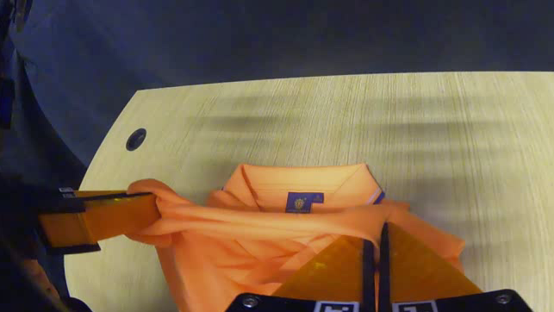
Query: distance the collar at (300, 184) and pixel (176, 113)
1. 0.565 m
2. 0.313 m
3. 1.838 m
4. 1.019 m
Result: 2. 0.313 m
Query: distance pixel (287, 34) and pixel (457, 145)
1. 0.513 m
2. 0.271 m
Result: 2. 0.271 m
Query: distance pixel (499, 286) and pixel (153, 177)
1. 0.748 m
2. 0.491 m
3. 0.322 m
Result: 2. 0.491 m
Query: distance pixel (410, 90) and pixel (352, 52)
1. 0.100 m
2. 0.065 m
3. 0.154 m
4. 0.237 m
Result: 1. 0.100 m
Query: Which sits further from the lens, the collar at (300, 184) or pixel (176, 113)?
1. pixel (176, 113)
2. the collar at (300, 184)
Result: 1. pixel (176, 113)
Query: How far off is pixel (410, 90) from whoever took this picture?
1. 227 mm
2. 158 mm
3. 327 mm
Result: 3. 327 mm
